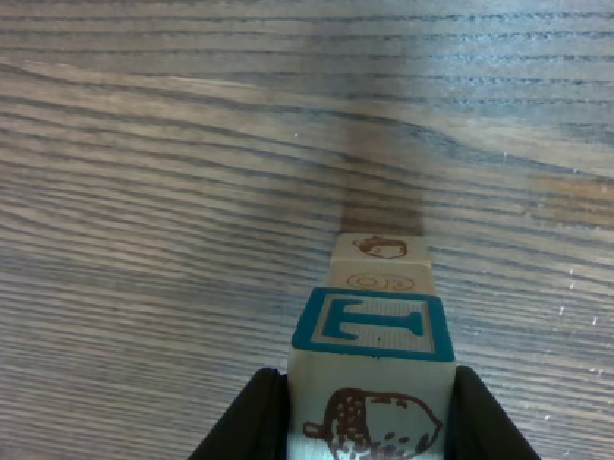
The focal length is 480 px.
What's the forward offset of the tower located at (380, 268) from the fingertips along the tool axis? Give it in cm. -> Roughly 5 cm.
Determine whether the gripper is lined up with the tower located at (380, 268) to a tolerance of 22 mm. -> Yes.
